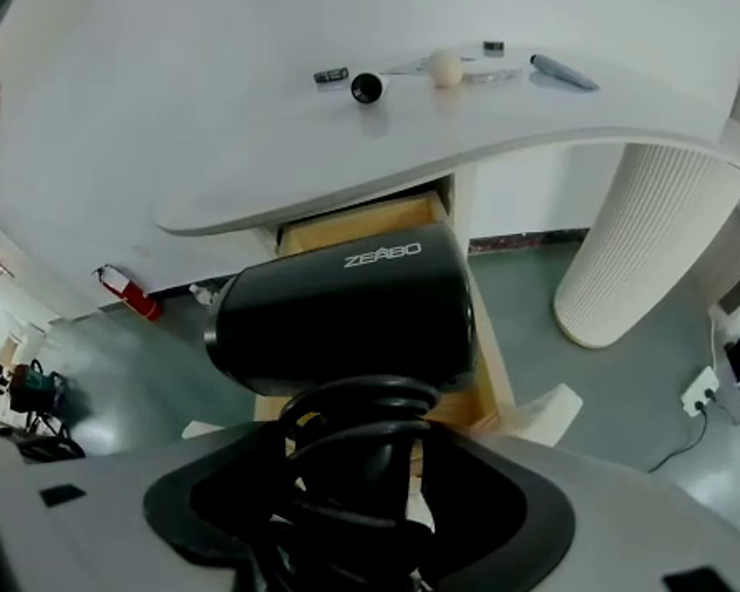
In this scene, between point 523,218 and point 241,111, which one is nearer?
point 241,111

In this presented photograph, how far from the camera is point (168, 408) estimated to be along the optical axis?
91.8 cm

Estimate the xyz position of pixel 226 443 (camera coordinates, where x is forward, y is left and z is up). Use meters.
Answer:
(0.069, 0.048, -0.050)

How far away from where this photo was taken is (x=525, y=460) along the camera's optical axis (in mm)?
63

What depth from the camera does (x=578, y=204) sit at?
788mm

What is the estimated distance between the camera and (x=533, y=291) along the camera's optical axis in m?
0.86

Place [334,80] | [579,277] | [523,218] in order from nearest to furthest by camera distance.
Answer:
[334,80]
[579,277]
[523,218]

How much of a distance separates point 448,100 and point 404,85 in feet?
0.34

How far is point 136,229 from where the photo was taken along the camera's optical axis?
874 mm

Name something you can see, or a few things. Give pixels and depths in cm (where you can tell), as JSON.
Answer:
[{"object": "white ribbed pedestal", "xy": [646, 237]}, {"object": "drawer", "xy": [321, 234], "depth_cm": 34.0}]

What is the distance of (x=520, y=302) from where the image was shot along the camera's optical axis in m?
0.85

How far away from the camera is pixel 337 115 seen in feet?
0.77

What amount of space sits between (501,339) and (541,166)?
0.59 meters

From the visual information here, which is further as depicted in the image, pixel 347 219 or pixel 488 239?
pixel 488 239

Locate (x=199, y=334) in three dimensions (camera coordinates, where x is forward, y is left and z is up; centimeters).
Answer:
(110.3, 86.0, -19.2)

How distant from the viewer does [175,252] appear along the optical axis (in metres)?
1.01

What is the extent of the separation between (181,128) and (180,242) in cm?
56.3

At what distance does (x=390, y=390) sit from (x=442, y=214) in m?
0.26
